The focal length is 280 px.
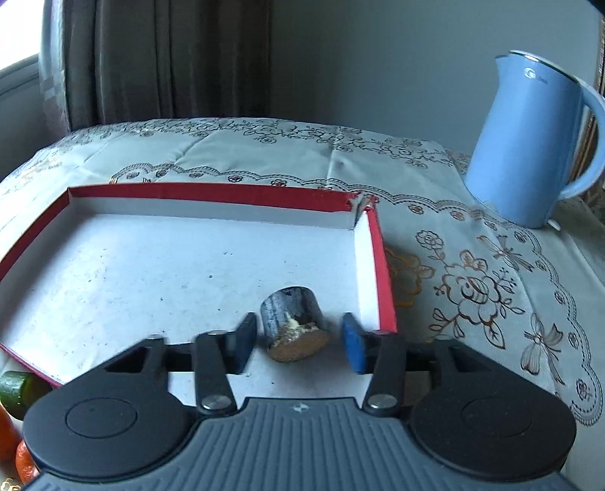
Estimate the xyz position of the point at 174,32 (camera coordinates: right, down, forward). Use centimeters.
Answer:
(-39.2, -68.4, 61.9)

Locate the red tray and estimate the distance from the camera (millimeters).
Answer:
(382, 264), 169 millimeters

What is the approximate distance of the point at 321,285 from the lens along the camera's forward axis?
0.20 m

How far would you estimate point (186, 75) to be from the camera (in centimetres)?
74.3

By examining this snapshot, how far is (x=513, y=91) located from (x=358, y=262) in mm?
312

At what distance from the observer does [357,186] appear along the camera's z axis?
31.7 centimetres

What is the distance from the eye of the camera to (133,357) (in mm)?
73

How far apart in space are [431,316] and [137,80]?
0.91 metres

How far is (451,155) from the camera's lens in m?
0.44

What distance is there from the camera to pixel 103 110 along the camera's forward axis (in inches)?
22.34

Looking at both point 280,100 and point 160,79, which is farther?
point 280,100

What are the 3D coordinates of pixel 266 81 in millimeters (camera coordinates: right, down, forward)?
(-145, -741, 1064)

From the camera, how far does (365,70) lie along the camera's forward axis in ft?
2.81

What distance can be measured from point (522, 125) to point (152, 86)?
91.4 cm

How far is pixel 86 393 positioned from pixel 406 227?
0.27m

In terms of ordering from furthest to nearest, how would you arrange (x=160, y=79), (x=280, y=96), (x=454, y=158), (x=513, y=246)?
(x=280, y=96) → (x=160, y=79) → (x=454, y=158) → (x=513, y=246)

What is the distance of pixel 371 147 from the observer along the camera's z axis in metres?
0.42

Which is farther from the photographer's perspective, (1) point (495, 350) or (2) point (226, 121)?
(2) point (226, 121)
